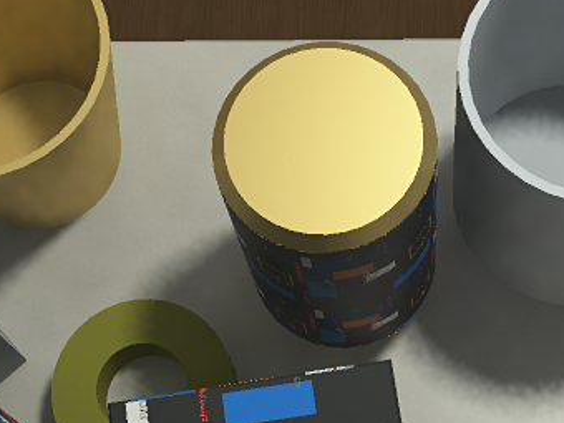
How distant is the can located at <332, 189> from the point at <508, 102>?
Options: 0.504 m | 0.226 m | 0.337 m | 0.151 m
0.151 m

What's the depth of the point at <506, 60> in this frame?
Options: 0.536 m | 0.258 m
0.536 m

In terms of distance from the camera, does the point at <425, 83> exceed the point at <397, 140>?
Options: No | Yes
Yes

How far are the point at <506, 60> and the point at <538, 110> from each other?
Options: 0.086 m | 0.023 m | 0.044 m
0.044 m

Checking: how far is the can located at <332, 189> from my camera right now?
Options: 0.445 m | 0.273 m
0.445 m

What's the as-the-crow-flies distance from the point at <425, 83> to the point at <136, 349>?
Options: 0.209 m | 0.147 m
0.147 m

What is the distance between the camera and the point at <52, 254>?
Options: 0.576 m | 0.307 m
0.576 m

